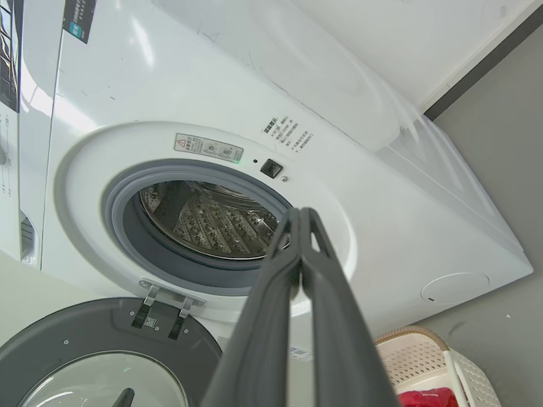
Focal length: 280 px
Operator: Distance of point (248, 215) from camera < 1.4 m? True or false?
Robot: true
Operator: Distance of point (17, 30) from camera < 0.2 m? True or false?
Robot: false
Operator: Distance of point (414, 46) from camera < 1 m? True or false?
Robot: true
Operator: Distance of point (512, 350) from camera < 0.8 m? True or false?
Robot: true
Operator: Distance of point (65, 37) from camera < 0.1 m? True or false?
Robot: false
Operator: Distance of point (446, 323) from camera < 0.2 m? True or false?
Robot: false
